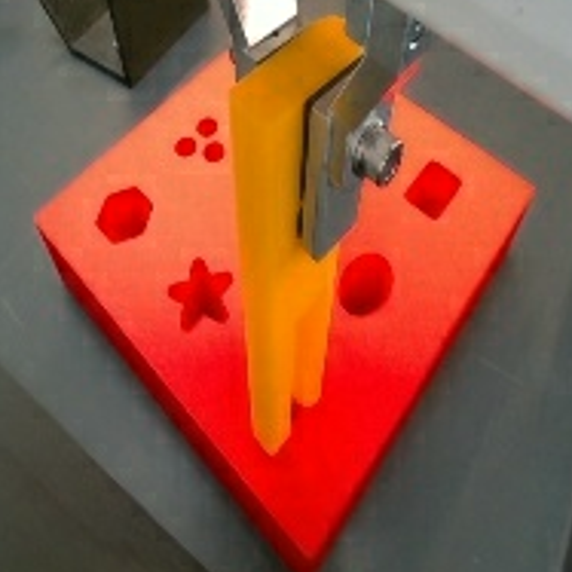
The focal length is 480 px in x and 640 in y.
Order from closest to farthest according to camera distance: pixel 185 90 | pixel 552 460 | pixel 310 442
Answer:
pixel 310 442, pixel 552 460, pixel 185 90

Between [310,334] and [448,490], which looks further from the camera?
[448,490]

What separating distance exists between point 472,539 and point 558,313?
13.8 centimetres

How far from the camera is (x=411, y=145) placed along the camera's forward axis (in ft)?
1.074

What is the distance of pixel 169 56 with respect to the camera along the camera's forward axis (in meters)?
0.455

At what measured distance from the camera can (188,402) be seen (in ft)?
0.796

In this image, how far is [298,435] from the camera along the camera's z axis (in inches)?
9.27

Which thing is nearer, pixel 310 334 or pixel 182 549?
pixel 310 334

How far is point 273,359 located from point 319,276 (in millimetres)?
28

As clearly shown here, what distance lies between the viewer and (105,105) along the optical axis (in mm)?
423

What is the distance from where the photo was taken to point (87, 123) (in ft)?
1.353

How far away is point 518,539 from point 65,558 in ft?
0.763

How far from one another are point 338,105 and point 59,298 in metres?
0.281

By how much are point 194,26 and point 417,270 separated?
319 millimetres

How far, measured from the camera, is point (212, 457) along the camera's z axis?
0.253 metres

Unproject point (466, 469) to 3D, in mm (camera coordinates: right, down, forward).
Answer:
(105, 80, 279)

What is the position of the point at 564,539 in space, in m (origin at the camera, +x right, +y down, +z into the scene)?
(0.152, 0.104, 0.262)

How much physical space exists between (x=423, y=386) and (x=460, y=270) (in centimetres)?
5.5

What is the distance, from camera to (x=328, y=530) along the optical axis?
0.712 feet

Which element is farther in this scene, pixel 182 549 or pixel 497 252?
pixel 497 252

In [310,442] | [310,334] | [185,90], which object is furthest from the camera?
[185,90]

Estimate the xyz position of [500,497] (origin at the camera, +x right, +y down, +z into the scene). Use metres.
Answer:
(0.121, 0.090, 0.272)

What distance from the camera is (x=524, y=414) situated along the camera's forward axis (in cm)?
29.5
